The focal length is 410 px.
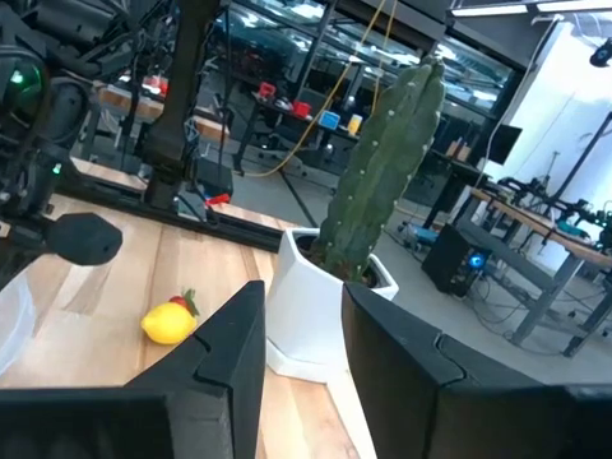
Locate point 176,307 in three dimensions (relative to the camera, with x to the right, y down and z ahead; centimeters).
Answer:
(-14.0, 8.4, 43.9)

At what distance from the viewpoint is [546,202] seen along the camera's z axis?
3.643 meters

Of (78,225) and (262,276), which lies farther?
(262,276)

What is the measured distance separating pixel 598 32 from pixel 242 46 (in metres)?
3.796

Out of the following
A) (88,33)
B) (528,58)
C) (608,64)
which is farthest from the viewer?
(528,58)

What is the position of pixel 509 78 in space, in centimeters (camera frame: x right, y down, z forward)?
(238.8, -178.3, 506.2)

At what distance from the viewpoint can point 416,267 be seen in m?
3.886

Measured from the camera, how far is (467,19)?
4862mm

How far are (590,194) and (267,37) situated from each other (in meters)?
3.551

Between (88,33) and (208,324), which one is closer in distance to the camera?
(208,324)

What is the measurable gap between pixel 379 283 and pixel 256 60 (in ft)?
14.093

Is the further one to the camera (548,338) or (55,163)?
(548,338)

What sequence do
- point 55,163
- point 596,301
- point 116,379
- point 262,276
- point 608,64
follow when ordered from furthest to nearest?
point 608,64 > point 596,301 > point 262,276 > point 116,379 > point 55,163

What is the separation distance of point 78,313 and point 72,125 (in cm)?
20.7

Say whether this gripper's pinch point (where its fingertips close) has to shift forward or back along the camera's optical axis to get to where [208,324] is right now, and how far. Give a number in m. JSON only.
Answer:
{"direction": "back", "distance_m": 0.033}

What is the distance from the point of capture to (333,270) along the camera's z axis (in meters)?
0.473

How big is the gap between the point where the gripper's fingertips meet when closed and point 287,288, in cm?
34.8

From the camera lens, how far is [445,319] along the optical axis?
10.143 feet

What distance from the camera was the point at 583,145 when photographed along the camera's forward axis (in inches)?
183.05

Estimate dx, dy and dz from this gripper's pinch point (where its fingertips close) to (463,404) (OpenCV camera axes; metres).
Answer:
(0.019, 0.006, -0.052)

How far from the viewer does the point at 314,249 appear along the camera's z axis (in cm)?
48.8

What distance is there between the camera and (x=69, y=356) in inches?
14.53

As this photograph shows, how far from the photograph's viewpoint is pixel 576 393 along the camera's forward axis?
41mm

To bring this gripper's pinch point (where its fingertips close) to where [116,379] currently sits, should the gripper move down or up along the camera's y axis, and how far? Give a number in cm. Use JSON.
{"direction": "down", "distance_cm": 12.0}

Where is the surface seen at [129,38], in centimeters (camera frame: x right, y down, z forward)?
(-14.8, -16.0, 33.7)

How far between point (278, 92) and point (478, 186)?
2.219 metres

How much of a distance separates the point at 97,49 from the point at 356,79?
4597 millimetres
